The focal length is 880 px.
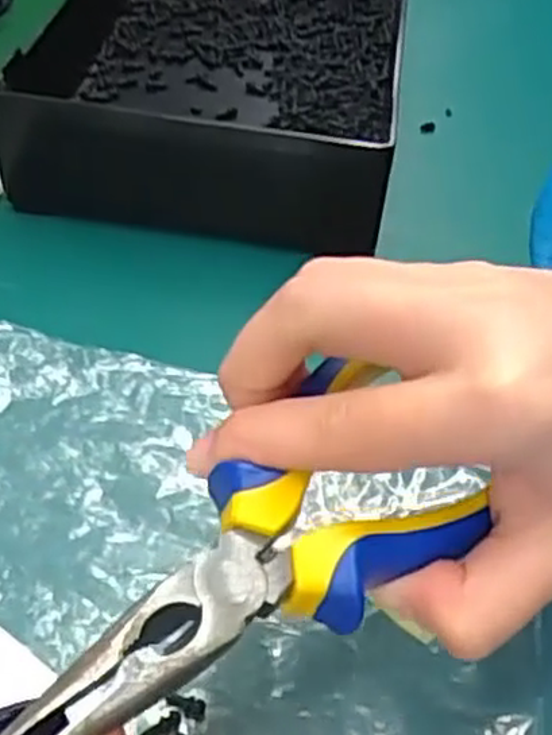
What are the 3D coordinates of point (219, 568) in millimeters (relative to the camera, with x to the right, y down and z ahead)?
(-12, 43, 194)

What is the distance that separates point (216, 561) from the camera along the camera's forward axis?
0.641 ft

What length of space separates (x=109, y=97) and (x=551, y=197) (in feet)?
0.851

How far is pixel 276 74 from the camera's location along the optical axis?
1.482 feet

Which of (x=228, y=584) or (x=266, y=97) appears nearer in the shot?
(x=228, y=584)

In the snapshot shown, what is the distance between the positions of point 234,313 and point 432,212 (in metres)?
0.129

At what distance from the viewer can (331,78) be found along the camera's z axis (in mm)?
439

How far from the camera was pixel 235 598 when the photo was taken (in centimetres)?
19.1

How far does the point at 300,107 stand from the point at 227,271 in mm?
108

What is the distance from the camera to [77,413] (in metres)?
0.304

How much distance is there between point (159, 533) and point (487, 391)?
0.130m

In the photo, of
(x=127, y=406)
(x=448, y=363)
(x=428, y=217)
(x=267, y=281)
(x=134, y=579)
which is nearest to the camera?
(x=448, y=363)

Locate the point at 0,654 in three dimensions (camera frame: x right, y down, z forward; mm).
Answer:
(-74, 78, 246)

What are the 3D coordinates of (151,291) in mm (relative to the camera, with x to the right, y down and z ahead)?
(-50, -31, 357)

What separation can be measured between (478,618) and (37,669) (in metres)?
0.121

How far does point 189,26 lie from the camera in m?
0.487

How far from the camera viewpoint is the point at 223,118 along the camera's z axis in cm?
42.5

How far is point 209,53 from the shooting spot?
0.466 metres

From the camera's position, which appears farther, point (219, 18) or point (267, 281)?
point (219, 18)

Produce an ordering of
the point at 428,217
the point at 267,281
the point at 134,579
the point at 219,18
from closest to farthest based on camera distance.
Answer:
the point at 134,579, the point at 267,281, the point at 428,217, the point at 219,18

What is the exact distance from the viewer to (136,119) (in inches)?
13.19

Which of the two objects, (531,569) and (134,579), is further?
(134,579)

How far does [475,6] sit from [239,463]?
452mm
